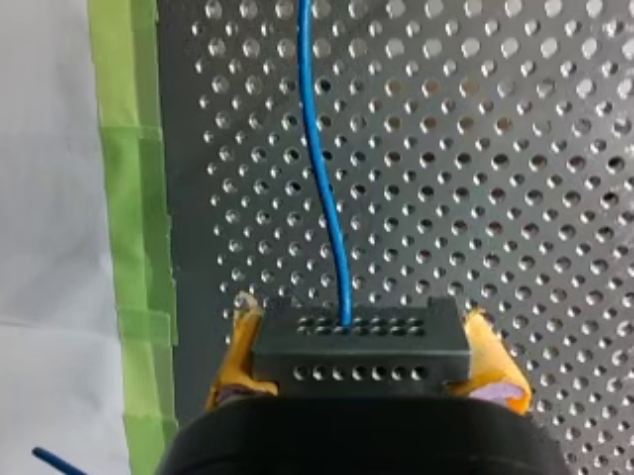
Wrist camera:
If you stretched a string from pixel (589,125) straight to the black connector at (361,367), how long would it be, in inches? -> 10.2 inches
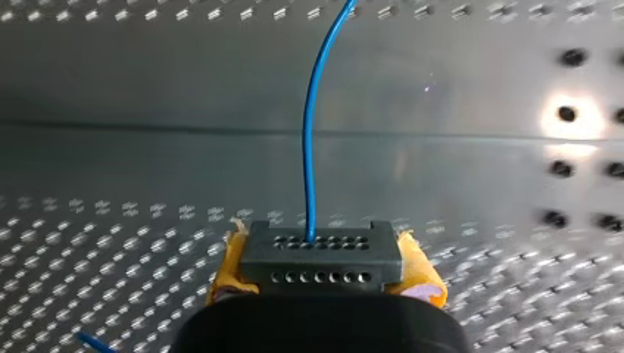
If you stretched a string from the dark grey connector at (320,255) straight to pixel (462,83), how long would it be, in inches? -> 7.0 inches
